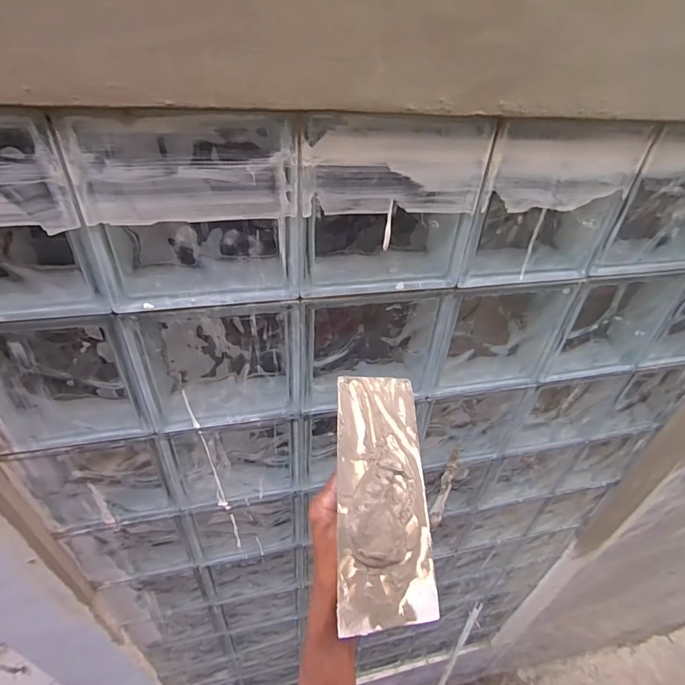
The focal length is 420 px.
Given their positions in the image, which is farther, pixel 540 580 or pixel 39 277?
pixel 540 580

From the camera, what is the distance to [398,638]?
1410 millimetres

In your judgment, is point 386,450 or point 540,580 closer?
point 386,450

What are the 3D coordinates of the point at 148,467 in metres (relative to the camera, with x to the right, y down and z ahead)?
(-0.280, 0.181, 0.605)

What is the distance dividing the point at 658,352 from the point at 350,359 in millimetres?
550

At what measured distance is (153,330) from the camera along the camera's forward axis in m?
0.46

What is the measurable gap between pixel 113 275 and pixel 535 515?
3.500ft

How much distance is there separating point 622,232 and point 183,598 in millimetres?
1017

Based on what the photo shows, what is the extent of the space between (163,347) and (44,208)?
176 millimetres

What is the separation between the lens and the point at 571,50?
0.36 metres

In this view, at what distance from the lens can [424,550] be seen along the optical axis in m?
0.36

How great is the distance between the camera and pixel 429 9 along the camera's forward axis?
1.044 feet

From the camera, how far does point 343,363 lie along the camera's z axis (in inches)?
21.53

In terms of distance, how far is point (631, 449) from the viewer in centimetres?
93.1

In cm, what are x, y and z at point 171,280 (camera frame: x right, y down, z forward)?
(-17.2, -6.3, 42.1)

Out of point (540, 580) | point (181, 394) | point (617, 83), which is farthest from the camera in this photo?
point (540, 580)

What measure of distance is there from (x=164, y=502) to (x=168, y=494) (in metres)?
0.03

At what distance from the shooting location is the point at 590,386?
2.374 feet

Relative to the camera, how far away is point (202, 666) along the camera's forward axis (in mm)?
1141

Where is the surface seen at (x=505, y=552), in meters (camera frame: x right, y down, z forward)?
(0.439, 0.565, 1.130)

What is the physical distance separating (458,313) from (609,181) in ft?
0.72

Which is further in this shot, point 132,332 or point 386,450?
point 132,332

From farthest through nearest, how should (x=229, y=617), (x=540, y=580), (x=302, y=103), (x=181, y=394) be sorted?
(x=540, y=580), (x=229, y=617), (x=181, y=394), (x=302, y=103)
